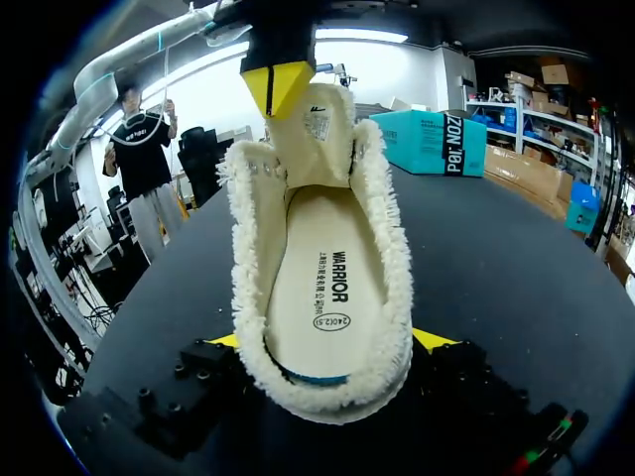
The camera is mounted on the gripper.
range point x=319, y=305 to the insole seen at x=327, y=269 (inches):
0.9
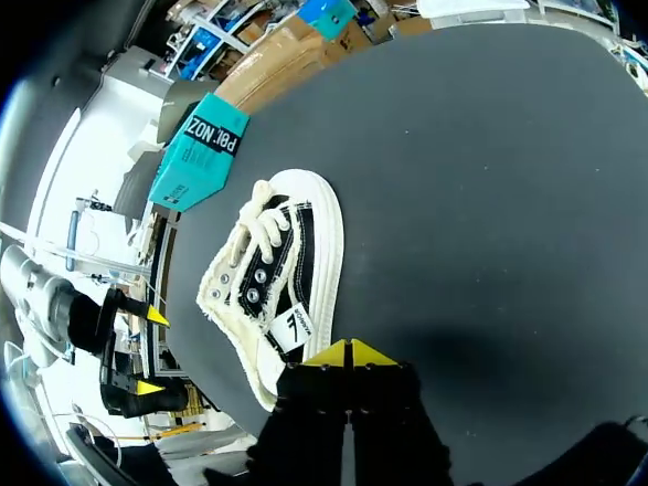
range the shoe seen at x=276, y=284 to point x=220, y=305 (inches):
2.6
